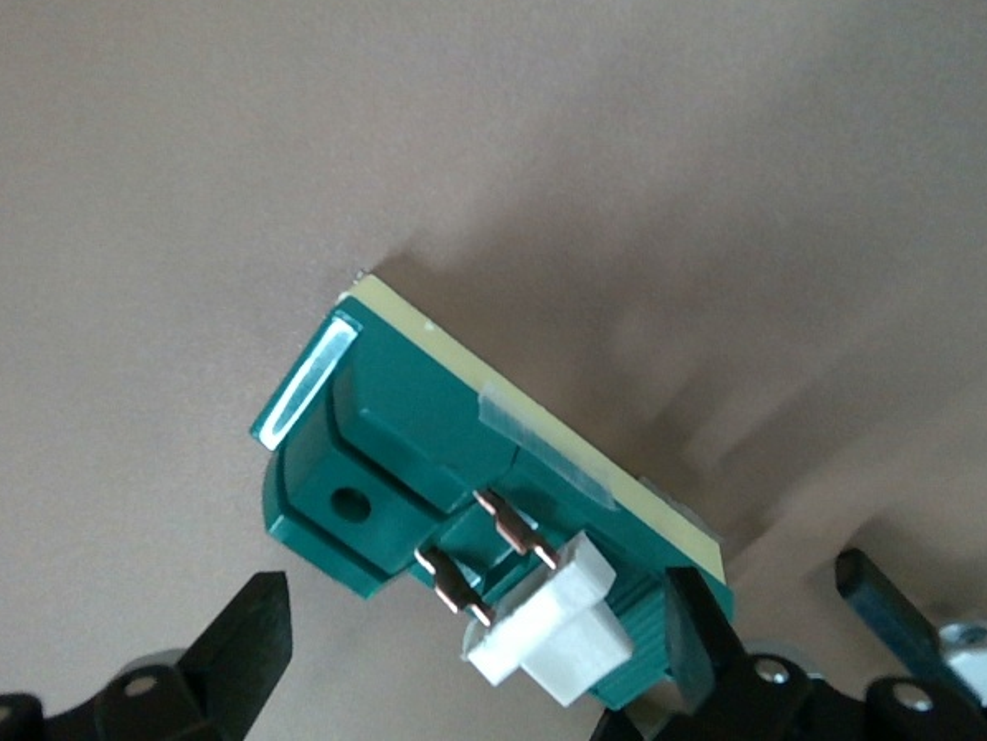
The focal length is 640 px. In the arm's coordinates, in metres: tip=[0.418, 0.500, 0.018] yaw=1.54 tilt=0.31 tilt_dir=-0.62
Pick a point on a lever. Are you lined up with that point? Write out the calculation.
Lever: at (550, 634)
Going straight down, the gripper lands at: (478, 579)
Gap right in the image ≈ 0.021 m
Gap up in the image ≈ 0.007 m, ignoring height (the point only appears below the landing spot because of the viewpoint)
Image right, in the arm's axes = (cos(yaw), sin(yaw)) = (cos(1.54), sin(1.54)) = (0.031, 1.000)
Image up, in the arm's axes = (-sin(yaw), cos(yaw)) = (-1.000, 0.031)
Move = gap right × image right + gap up × image up = 0.021 × (0.031, 1.000) + 0.007 × (-1.000, 0.031) = (-0.006, 0.021) m
Goal = tip + move = (0.418, 0.500) + (-0.006, 0.021) = (0.412, 0.521) m
Distance to move = √((-0.006)² + 0.021²) = 0.022 m
Lined up (within 0.02 m)? 0.022 ≥ 0.02, so no
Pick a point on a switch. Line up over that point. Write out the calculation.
Switch: at (451, 461)
Going straight down, the gripper lands at: (478, 579)
Gap right in the image ≈ 0.001 m
Gap up in the image ≈ 0.047 m
Image right, in the arm's axes = (cos(yaw), sin(yaw)) = (cos(1.54), sin(1.54)) = (0.031, 1.000)
Image up, in the arm's axes = (-sin(yaw), cos(yaw)) = (-1.000, 0.031)
Move = gap right × image right + gap up × image up = 0.001 × (0.031, 1.000) + 0.047 × (-1.000, 0.031) = (-0.047, 0.002) m
Goal = tip + move = (0.418, 0.500) + (-0.047, 0.002) = (0.371, 0.502) m
Distance to move = √((-0.047)² + 0.002²) = 0.047 m
Lined up to begin with (within 0.02 m)? 0.047 ≥ 0.02, so no
